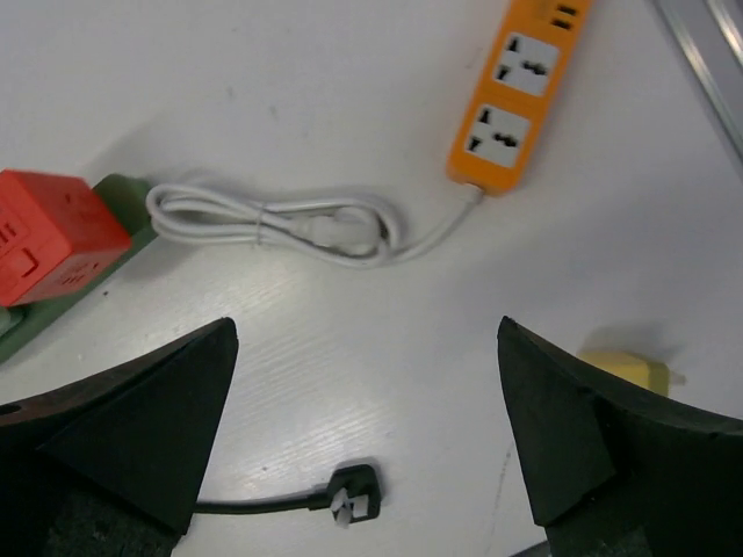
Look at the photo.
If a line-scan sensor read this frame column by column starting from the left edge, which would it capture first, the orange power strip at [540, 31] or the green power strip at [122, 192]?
The green power strip.
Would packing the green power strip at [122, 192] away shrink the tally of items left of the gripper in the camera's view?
Yes.
